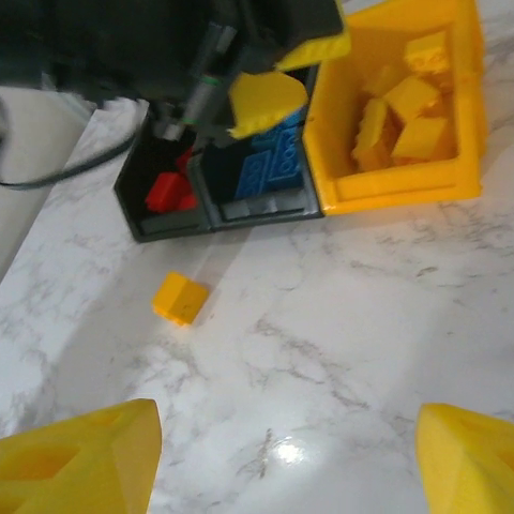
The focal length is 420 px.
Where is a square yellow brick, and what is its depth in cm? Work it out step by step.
Pixel: (427, 56)
Endpoints: (425, 36), (429, 73)
Size in the image = √((429 − 425)² + (73 − 36)²) = 37 px
Real size ≈ 3.0 cm
Distance from the camera = focal length × real size ÷ size in the image = 420 × 3.0 ÷ 37 = 34.1 cm
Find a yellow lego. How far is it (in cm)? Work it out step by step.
Pixel: (180, 299)
Endpoints: (160, 290), (199, 310)
Size in the image = √((199 − 160)² + (310 − 290)²) = 44 px
Real size ≈ 4.2 cm
Distance from the camera = focal length × real size ÷ size in the image = 420 × 4.2 ÷ 44 = 40.1 cm
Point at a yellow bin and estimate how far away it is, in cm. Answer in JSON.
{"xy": [382, 29], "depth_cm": 36.8}
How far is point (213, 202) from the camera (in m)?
0.401
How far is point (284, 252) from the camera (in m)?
0.393
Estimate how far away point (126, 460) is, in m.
0.076
